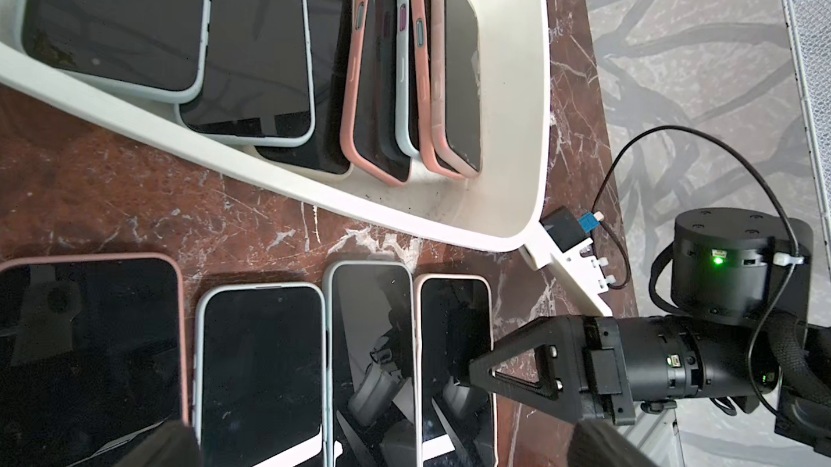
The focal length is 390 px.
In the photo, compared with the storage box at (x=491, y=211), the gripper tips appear lower.
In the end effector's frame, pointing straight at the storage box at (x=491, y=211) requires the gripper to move down.
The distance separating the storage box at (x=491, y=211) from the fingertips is 24.1cm.
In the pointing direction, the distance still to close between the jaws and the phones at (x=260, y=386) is 9.2cm.
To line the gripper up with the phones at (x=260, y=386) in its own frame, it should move 6.8cm left and 8.6cm down.
